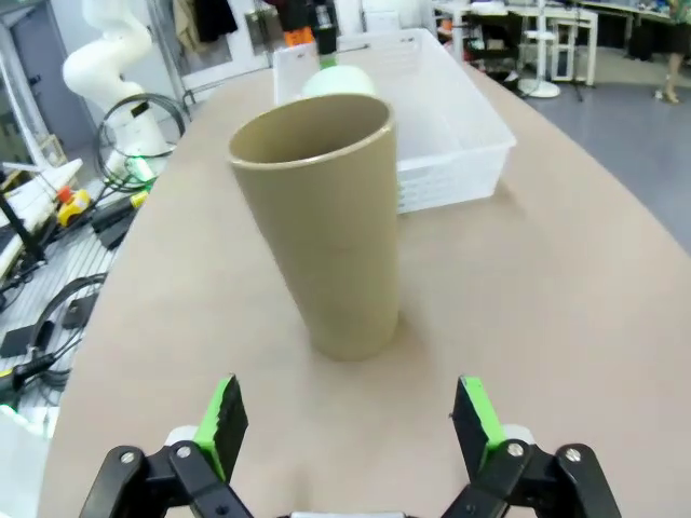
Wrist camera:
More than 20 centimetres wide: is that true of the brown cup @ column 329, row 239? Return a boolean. false
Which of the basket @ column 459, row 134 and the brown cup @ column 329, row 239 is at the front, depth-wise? the brown cup
